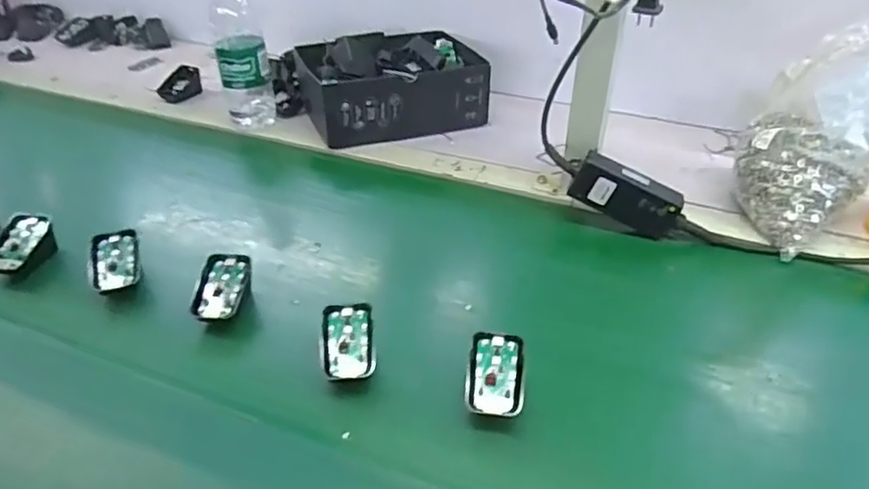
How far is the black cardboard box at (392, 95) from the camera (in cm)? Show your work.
Edge pixels: (302, 98), (491, 71)
True span ≈ 27.5 cm
Apparent span = √((491 - 302)² + (98 - 71)²) = 191 px
Focal length ≈ 620 px
Depth = focal length × true span / apparent span = 620 × 27.5 / 191 = 89.3 cm
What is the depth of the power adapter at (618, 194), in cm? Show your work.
Edge pixels: (577, 171), (677, 221)
True span ≈ 12.0 cm
Apparent span = √((677 - 577)² + (221 - 171)²) = 112 px
Depth = focal length × true span / apparent span = 620 × 12.0 / 112 = 66.4 cm
